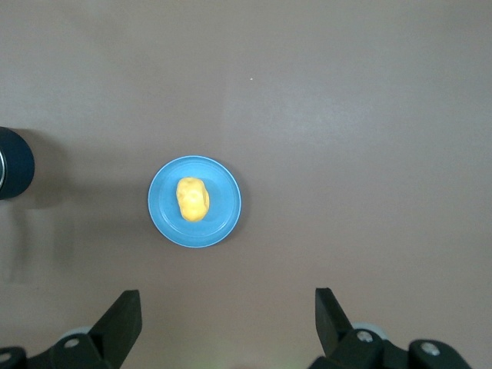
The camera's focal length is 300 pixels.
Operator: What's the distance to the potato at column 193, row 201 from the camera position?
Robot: Maybe 59.3 centimeters.
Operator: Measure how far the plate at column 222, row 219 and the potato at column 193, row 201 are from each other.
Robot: 8.8 centimeters or so.
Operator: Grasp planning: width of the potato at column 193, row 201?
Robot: roughly 6.3 centimeters
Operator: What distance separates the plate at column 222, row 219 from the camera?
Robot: It's about 64.8 centimeters away.
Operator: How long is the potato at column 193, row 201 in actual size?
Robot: Probably 9.3 centimeters.
